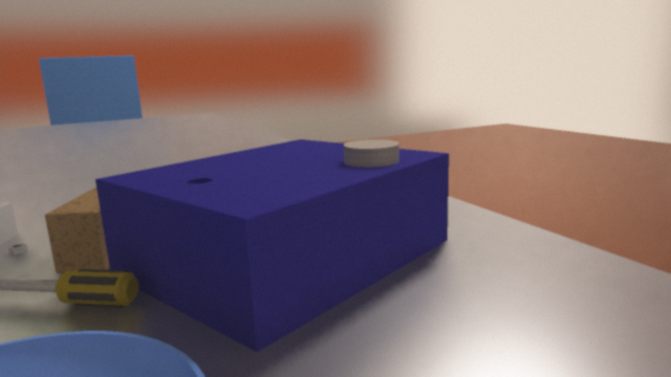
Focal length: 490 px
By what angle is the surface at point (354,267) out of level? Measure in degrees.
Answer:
Roughly 90 deg.
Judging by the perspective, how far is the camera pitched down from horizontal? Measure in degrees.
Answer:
Roughly 14 deg.
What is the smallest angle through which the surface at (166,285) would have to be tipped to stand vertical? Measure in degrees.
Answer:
Roughly 0 deg.
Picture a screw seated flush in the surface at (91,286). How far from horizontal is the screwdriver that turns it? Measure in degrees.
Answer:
Roughly 21 deg.
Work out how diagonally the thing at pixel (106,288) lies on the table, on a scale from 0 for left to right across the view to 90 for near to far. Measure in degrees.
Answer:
Roughly 9 deg.
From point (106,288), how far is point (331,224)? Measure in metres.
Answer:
Roughly 0.12 m.
